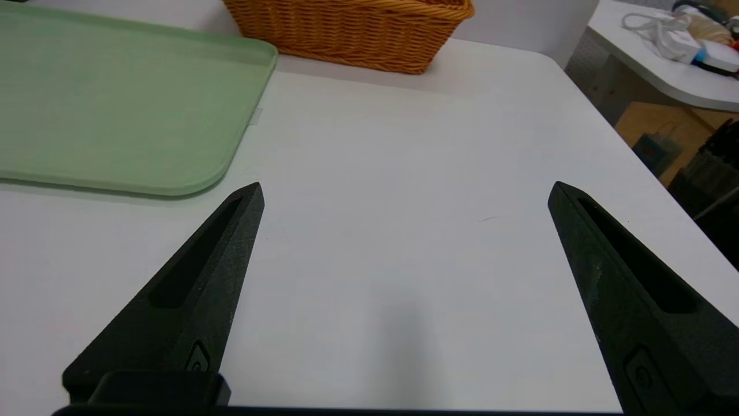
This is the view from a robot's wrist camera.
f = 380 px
Compute the depth of pixel (597, 164) in camera coordinates. Measure in meters. Digits only.
=> 0.373
what depth is pixel (302, 396) at
Measure in meters. Digits only.
=> 0.177
quick check: pixel (486, 155) or pixel (523, 47) closer to cam?
=> pixel (486, 155)
Quick one: pixel (224, 23) or pixel (274, 265), which is farther out from the camera?
=> pixel (224, 23)
Estimate depth: pixel (697, 19). Measure in meters. Digits only.
=> 0.803
